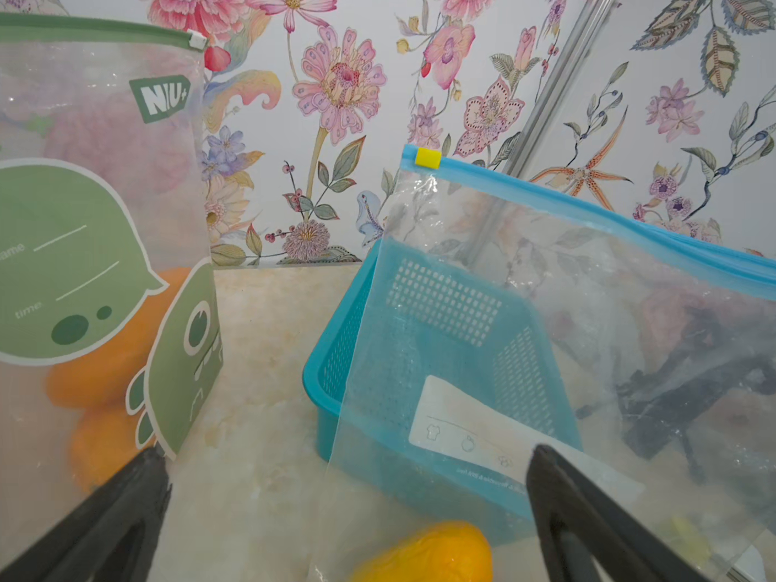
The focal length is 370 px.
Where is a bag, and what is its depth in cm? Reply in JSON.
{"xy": [25, 341], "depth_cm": 17.2}
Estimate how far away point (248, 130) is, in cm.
51.4
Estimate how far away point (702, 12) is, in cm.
59.9
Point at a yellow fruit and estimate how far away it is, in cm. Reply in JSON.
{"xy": [102, 449], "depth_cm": 25.8}
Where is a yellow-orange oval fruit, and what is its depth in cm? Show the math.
Pixel: (440, 564)
Edges: (372, 559), (491, 559)
Span in the image = 491 - 372 = 119 px
True span ~ 8.5 cm
Distance from the camera = focal length * true span / span in the image = 370 * 8.5 / 119 = 26.4 cm
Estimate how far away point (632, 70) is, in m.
0.680
